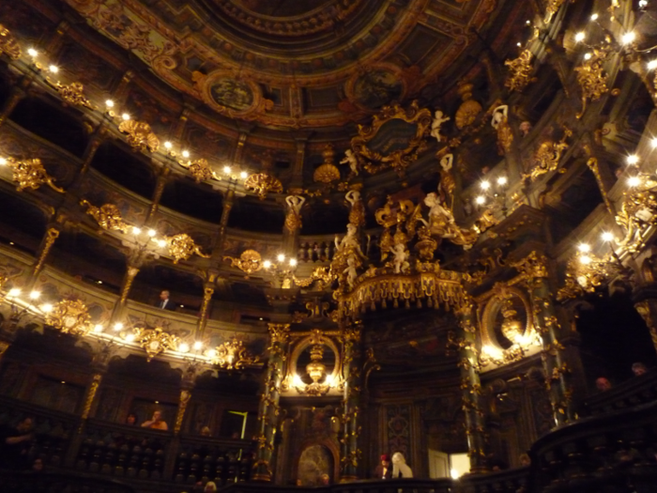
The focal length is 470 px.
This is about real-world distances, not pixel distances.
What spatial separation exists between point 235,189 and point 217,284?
3662mm

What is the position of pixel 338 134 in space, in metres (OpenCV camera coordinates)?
(0.40, -4.52, 19.03)

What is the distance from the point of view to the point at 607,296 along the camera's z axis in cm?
1002

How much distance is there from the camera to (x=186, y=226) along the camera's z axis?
53.9ft

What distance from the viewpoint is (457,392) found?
1243 cm

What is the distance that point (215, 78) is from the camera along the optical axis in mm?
18266

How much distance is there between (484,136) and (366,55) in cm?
596

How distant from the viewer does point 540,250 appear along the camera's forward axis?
10.8m

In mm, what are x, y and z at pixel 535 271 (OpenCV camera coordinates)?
(4686, 574, 10641)

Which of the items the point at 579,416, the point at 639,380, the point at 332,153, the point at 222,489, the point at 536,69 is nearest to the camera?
the point at 639,380

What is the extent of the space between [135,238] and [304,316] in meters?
5.92

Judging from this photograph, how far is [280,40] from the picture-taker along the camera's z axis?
60.1 feet

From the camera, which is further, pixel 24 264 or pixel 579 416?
pixel 24 264

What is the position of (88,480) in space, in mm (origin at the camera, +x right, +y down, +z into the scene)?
(-5162, 5031, 10117)

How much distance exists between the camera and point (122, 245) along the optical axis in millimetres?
14711

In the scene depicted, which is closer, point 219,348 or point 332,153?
point 219,348

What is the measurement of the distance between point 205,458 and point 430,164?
443 inches

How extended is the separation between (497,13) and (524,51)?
9.16 feet

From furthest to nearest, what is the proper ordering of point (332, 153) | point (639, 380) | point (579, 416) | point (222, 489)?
point (332, 153), point (222, 489), point (579, 416), point (639, 380)

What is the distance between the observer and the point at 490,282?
12.0m

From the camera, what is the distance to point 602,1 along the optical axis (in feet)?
33.4

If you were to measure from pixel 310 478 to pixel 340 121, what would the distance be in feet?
42.8

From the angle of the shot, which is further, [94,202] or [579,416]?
[94,202]
